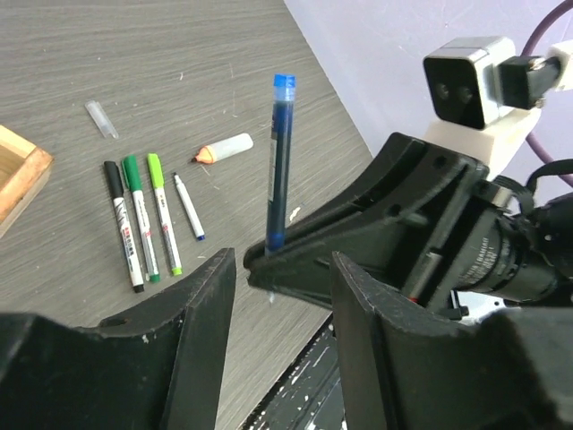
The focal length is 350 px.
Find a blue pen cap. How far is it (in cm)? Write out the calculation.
Pixel: (285, 82)
Endpoints: (285, 74), (285, 100)
Apparent size = 100 − 74 = 26 px
Real size ≈ 1.1 cm
Distance from the camera = focal length × real size ÷ apparent size = 350 × 1.1 ÷ 26 = 14.8 cm
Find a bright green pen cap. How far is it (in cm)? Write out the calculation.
Pixel: (158, 181)
Endpoints: (152, 154), (159, 187)
Apparent size = √((159 − 152)² + (187 − 154)²) = 34 px
Real size ≈ 4.0 cm
Distance from the camera = focal length × real size ÷ apparent size = 350 × 4.0 ÷ 34 = 41.2 cm
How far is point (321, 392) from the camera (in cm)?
46.0
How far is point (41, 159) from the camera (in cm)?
28.7
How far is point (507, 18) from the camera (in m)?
0.549
